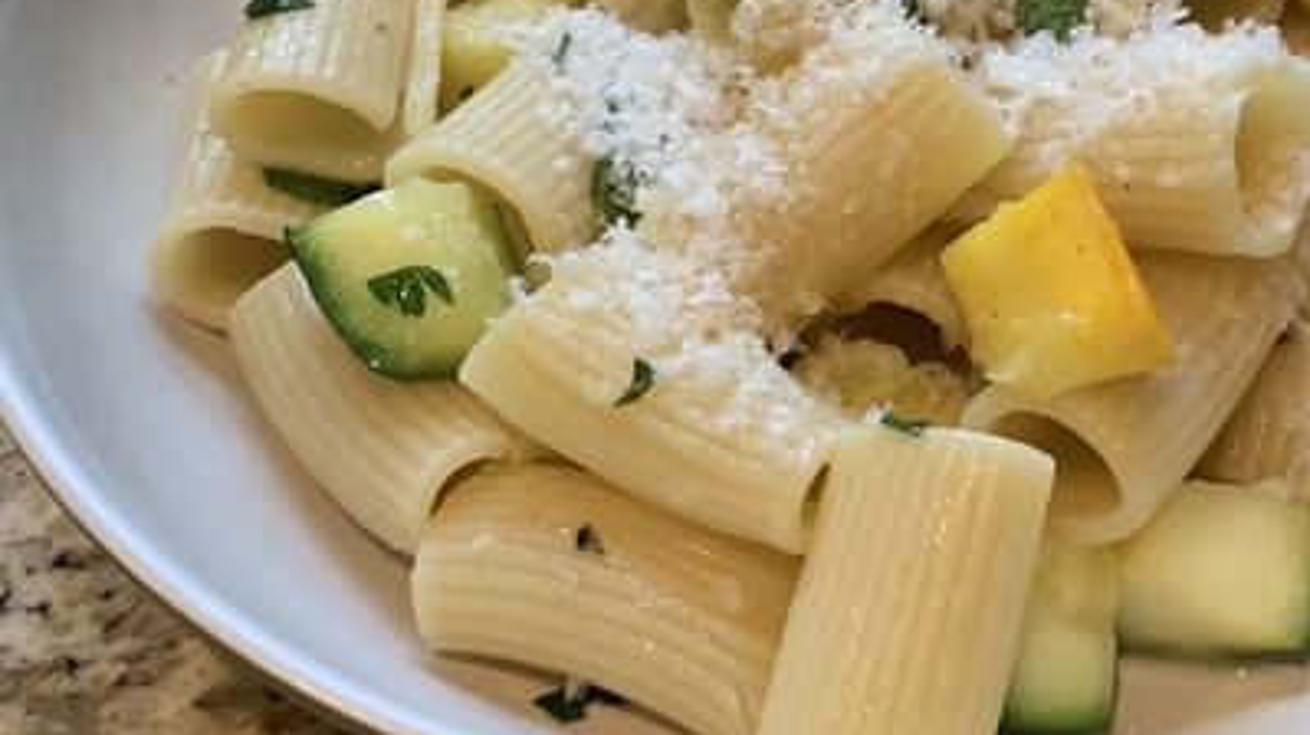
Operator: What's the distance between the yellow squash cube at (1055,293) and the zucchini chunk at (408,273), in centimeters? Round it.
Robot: About 7 centimeters
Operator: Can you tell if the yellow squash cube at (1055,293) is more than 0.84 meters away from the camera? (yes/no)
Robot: No
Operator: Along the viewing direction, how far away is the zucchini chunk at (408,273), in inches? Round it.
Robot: About 14 inches
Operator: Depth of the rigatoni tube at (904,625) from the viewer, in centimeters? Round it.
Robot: About 34 centimeters
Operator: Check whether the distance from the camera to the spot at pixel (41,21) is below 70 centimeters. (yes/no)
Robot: Yes
